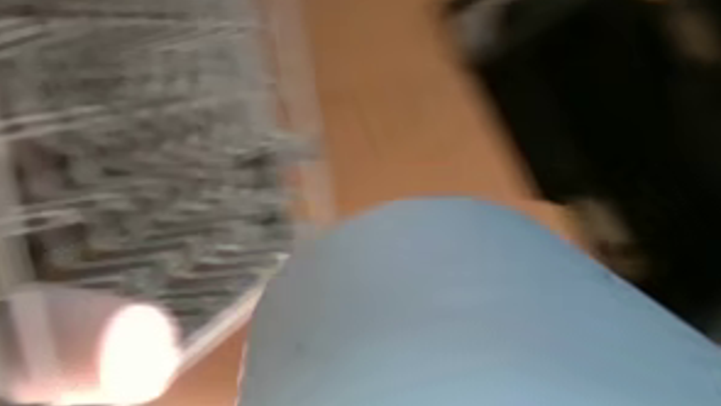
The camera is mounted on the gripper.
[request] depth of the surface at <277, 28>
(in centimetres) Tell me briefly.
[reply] Close to 87.4cm.
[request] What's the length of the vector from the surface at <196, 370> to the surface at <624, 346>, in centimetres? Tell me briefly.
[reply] Straight line: 70.8cm.
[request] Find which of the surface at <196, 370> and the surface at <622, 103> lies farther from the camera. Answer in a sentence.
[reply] The surface at <196, 370> is further away.
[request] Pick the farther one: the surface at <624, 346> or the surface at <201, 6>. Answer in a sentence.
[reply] It would be the surface at <201, 6>.
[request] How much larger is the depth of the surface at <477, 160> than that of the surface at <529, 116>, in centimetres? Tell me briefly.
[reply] Approximately 68.7cm.
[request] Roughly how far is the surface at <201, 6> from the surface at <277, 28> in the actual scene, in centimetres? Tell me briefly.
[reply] About 10.6cm, straight-line.
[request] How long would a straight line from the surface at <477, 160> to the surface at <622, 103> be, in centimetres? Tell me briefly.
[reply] About 69.3cm, straight-line.
